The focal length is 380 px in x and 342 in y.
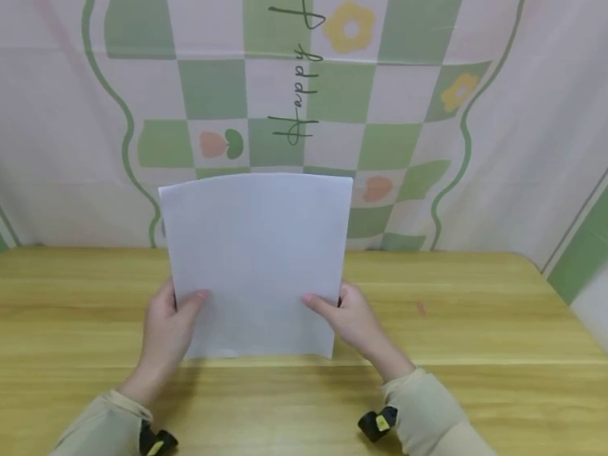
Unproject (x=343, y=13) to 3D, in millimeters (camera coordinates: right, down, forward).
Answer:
(46, -277, 442)

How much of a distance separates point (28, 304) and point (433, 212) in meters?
0.680

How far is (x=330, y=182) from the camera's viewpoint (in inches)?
15.90

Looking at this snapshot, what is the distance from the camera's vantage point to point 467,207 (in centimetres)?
69.2

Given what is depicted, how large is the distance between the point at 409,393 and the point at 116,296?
1.507 feet

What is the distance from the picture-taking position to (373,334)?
0.442 metres

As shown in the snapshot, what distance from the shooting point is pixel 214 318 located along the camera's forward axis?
1.625 ft

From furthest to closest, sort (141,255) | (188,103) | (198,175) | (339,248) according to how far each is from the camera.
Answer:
(141,255) → (198,175) → (188,103) → (339,248)

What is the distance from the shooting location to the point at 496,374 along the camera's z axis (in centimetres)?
54.5

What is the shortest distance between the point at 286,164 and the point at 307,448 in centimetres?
42.6

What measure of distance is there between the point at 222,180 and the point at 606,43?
518mm

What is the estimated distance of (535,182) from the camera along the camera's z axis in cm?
63.6

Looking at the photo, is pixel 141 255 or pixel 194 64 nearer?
pixel 194 64

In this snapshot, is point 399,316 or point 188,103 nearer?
point 188,103

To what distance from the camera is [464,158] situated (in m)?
0.624

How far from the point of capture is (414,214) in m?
0.698

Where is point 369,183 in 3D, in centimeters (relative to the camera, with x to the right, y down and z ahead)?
(10.7, -8.0, 62.5)

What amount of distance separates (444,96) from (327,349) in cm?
42.2

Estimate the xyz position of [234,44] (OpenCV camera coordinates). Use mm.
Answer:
(-87, -254, 474)

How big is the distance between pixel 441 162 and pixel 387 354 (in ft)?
1.171

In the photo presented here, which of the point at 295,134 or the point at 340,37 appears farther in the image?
the point at 295,134

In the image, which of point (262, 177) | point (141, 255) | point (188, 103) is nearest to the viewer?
point (262, 177)

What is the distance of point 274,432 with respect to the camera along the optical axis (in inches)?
18.11
